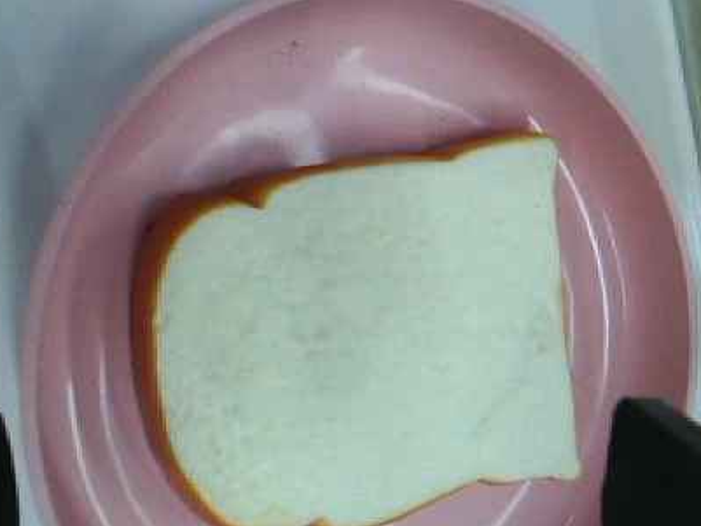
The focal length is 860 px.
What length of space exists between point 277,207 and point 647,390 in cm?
14.6

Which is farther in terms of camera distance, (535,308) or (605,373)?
(605,373)

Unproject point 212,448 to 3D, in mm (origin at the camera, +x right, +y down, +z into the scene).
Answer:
(-35, 47, 221)

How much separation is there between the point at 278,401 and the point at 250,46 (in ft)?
0.308

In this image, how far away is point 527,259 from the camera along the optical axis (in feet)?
0.840

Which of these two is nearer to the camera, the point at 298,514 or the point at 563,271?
the point at 298,514

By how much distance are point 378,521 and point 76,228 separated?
0.117 metres

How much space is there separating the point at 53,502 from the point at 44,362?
0.033 metres

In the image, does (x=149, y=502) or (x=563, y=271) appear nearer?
(x=149, y=502)

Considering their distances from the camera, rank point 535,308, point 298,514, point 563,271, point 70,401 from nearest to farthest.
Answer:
point 70,401 < point 298,514 < point 535,308 < point 563,271

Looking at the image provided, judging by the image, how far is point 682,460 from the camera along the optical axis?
0.102 m

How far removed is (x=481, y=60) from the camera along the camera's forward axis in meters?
0.257

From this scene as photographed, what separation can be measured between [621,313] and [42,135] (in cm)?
19.0

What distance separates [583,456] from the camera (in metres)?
0.295

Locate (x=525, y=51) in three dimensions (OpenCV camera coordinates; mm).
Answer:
(51, -62, 253)

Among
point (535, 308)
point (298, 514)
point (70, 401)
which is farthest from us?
point (535, 308)

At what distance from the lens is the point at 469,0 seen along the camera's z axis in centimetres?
23.8

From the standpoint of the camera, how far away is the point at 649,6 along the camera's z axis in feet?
1.029

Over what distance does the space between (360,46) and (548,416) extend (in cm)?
12.5

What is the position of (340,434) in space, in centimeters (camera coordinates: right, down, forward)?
(-0.3, 4.6, 23.5)

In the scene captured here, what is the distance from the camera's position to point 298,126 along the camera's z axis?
0.806 feet

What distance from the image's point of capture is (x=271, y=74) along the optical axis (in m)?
0.238

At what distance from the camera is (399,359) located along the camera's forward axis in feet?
0.786
